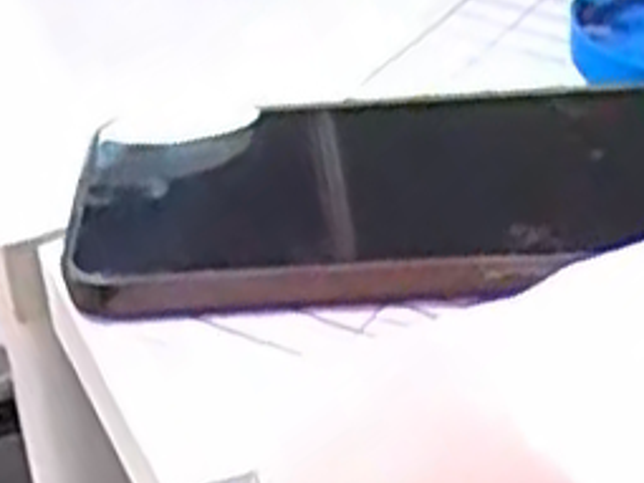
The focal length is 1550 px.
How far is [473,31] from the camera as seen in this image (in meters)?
0.472

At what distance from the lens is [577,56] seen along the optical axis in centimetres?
45.5

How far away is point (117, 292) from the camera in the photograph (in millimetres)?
363

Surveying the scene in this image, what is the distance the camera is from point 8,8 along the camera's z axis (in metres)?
0.726

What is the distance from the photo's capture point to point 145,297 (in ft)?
1.191

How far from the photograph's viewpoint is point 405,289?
0.351m
